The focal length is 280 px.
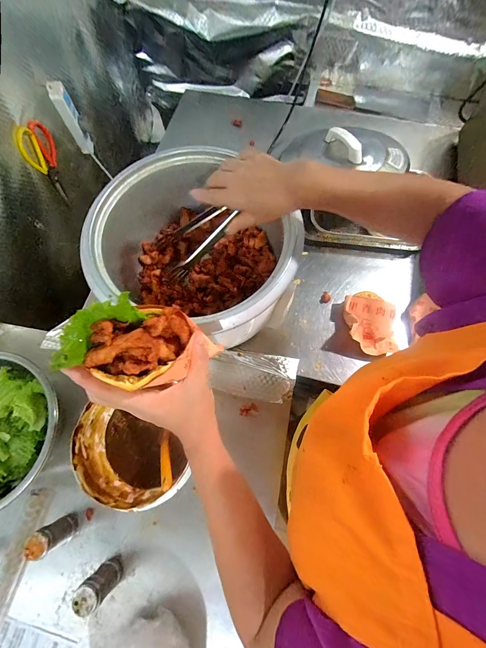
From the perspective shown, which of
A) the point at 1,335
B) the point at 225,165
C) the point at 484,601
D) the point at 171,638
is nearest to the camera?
the point at 484,601

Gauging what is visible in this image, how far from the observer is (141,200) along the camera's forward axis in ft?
1.829

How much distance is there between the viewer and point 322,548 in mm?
221

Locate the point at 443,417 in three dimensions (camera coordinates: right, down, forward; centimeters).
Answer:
(14.2, 6.6, 19.8)

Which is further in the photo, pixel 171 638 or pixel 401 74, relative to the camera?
pixel 401 74

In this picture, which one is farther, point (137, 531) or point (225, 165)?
point (137, 531)

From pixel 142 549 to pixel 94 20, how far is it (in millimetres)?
1264

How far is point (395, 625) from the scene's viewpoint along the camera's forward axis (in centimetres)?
15.0

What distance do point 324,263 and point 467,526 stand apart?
1.941ft

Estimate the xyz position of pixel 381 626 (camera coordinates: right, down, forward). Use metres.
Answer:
(0.077, 0.169, 0.156)

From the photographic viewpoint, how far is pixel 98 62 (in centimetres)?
80.2

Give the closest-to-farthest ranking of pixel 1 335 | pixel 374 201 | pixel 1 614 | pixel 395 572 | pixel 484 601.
1. pixel 484 601
2. pixel 395 572
3. pixel 374 201
4. pixel 1 614
5. pixel 1 335

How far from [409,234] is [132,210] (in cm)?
50.1

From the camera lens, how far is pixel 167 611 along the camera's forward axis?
0.455m

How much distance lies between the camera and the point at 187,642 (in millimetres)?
434

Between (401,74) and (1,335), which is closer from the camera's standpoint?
(1,335)

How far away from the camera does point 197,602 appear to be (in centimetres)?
47.5

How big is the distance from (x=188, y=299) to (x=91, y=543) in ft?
1.571

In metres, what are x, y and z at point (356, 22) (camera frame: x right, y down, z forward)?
(0.295, -0.782, 0.725)

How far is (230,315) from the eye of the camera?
376mm

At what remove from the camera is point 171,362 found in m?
0.243

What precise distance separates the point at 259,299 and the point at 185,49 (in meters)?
0.999

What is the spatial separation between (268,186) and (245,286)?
0.217 metres
